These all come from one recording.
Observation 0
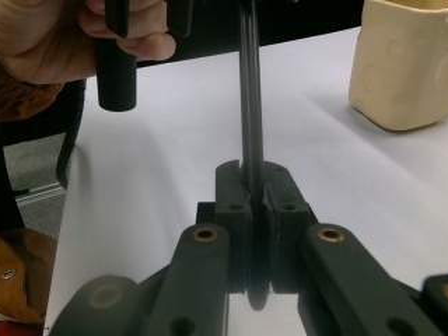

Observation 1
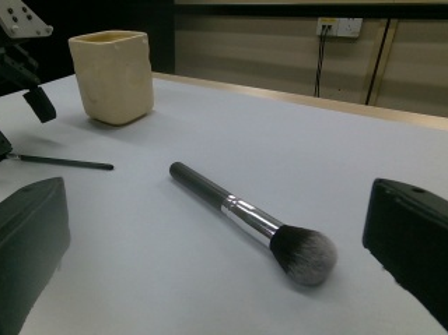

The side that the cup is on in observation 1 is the left.
